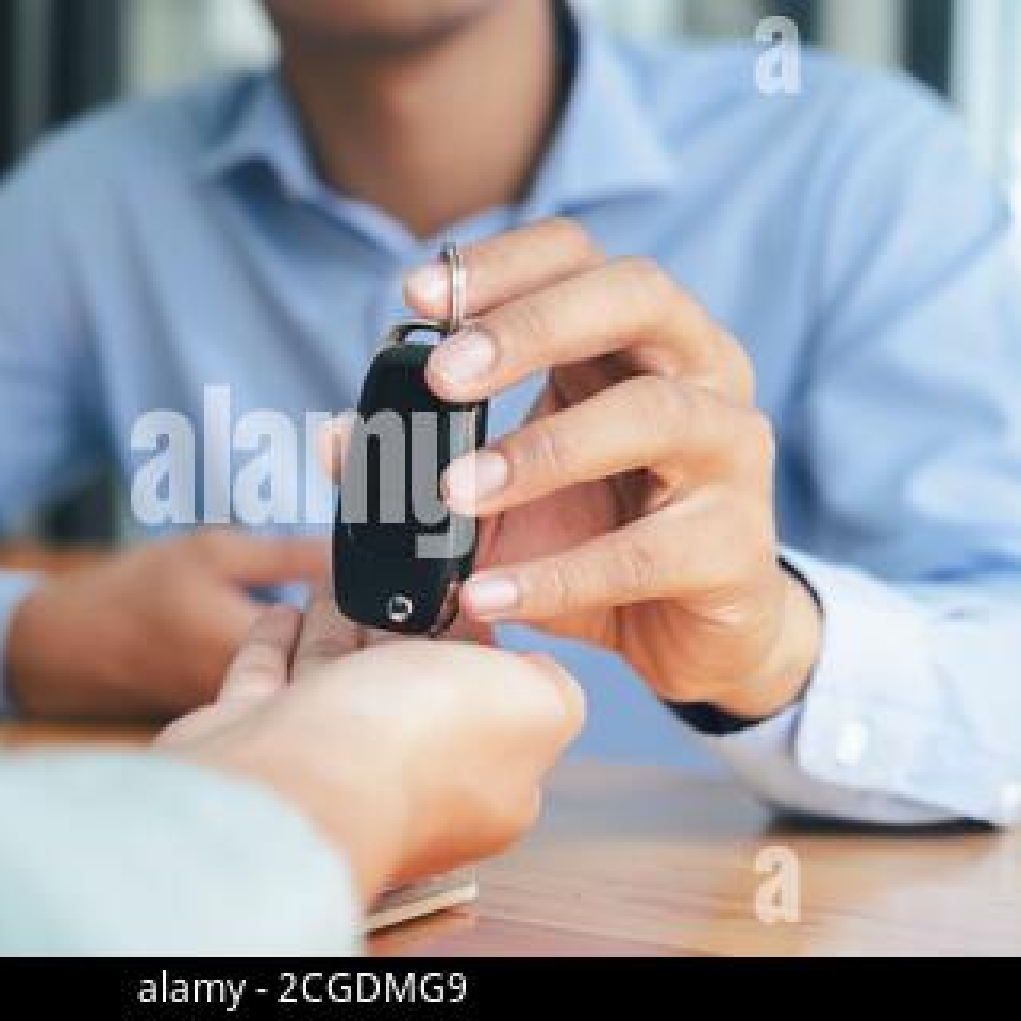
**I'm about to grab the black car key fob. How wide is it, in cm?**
Roughly 3.4 cm.

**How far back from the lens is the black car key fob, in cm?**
The camera is 80.4 cm from the black car key fob.

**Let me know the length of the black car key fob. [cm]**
Around 7.8 cm long.

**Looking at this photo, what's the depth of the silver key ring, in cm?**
Its depth is about 81.2 cm.

